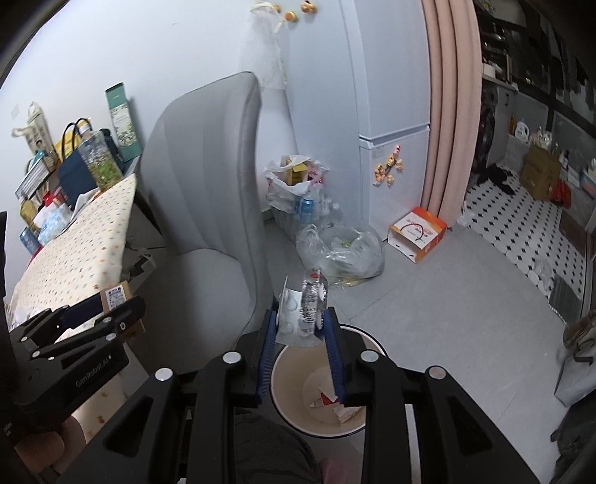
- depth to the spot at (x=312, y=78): 71 centimetres.
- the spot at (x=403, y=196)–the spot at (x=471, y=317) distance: 66 centimetres.
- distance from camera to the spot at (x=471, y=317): 77 centimetres.
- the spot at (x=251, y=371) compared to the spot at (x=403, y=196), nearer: The spot at (x=251, y=371).
